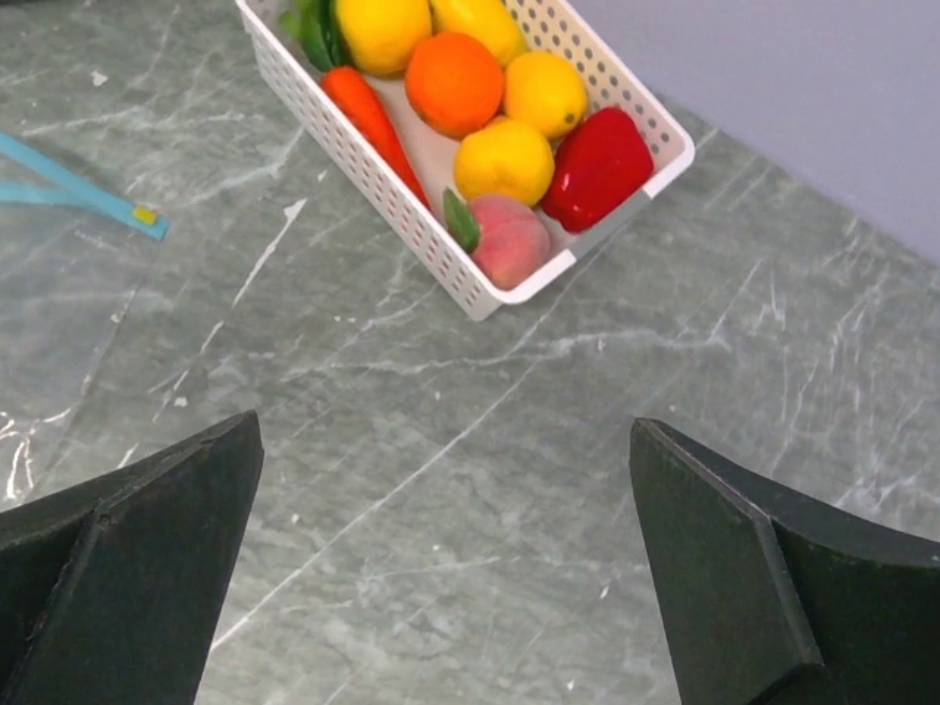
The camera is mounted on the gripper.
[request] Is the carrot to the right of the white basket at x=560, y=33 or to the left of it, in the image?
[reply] left
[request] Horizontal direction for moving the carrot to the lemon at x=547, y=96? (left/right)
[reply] right
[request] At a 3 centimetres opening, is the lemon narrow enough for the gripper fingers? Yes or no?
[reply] no
